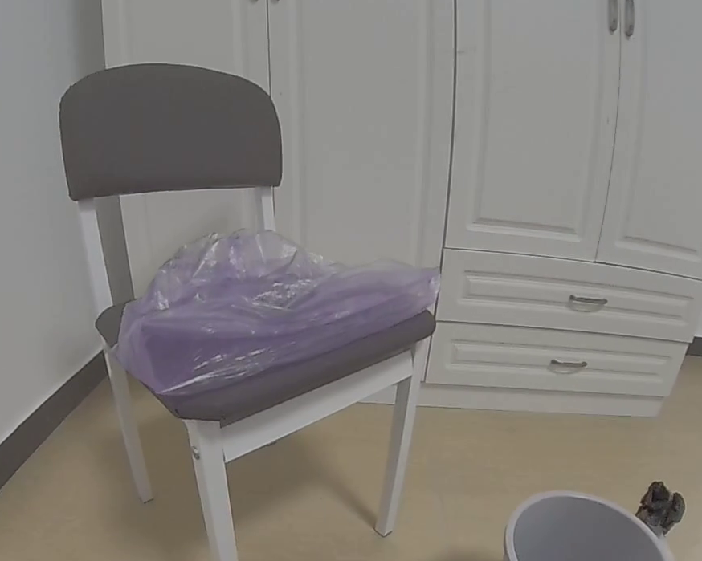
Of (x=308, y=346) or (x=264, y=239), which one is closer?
(x=308, y=346)

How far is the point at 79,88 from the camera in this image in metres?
0.518

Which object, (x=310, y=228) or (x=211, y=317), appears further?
(x=310, y=228)

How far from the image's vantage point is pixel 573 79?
90.9 centimetres

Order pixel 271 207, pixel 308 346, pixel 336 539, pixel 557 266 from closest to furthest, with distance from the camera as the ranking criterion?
pixel 308 346 → pixel 336 539 → pixel 271 207 → pixel 557 266

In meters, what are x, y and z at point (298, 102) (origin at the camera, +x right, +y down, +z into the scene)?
(-0.106, -0.402, 0.925)

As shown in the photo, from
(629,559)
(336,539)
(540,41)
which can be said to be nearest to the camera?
(629,559)

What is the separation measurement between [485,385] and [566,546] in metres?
0.619

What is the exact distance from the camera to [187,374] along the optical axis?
321 millimetres

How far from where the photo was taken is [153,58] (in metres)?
0.882

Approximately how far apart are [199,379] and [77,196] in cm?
40.4

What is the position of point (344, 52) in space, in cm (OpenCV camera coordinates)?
(-0.1, -50.3, 89.7)

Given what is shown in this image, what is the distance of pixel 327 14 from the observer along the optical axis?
87.3 centimetres

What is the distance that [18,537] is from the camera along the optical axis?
53.9 cm

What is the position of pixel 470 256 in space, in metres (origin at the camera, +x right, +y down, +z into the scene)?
(0.286, -0.063, 1.019)

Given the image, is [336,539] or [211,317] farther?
[336,539]

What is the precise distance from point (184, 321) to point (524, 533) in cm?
52.4

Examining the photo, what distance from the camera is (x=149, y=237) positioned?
99.6cm

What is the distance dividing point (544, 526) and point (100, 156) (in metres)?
0.834

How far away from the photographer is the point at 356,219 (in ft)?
3.276

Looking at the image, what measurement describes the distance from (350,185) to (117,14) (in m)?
0.696

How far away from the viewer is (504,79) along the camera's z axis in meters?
0.913

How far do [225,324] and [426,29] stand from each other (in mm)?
843
